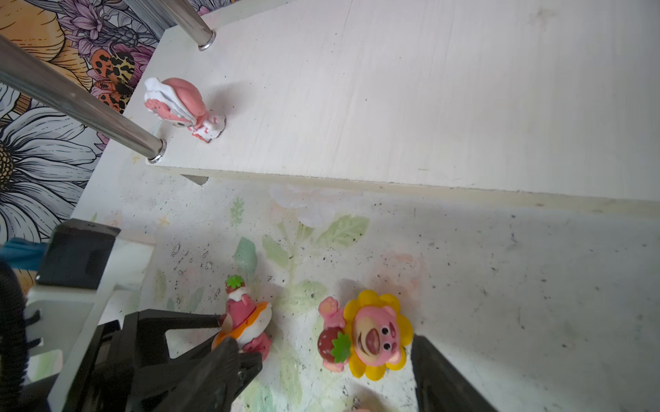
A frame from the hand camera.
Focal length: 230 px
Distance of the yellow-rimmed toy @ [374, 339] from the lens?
About 6.1 inches

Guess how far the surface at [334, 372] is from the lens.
About 7.4 inches

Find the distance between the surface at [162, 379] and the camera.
About 5.4 inches

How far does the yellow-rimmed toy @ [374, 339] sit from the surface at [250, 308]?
About 4.1 inches

